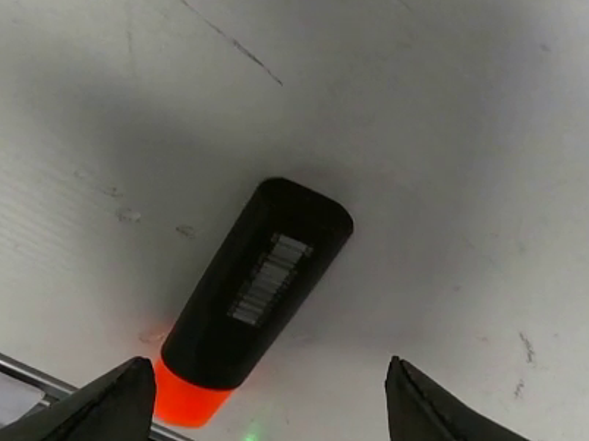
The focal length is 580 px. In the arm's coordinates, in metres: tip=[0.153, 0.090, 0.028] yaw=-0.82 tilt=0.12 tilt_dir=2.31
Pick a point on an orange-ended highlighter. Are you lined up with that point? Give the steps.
Orange-ended highlighter: pixel (248, 304)
Going straight down, the gripper lands at: (273, 344)
Gap right in the picture ≈ -0.006 m
Gap up in the picture ≈ 0.016 m
Picture right, in the arm's axes = (cos(yaw), sin(yaw)) = (cos(-0.82), sin(-0.82)) = (0.682, -0.731)
Picture up, in the arm's axes = (-sin(yaw), cos(yaw)) = (0.731, 0.682)
Move = gap right × picture right + gap up × picture up = -0.006 × (0.682, -0.731) + 0.016 × (0.731, 0.682) = (0.008, 0.015) m
Goal = tip + move = (0.153, 0.090) + (0.008, 0.015) = (0.161, 0.105) m
Distance to move = √(0.008² + 0.015²) = 0.017 m
Lined up (within 0.02 m)? 0.017 < 0.02, so yes
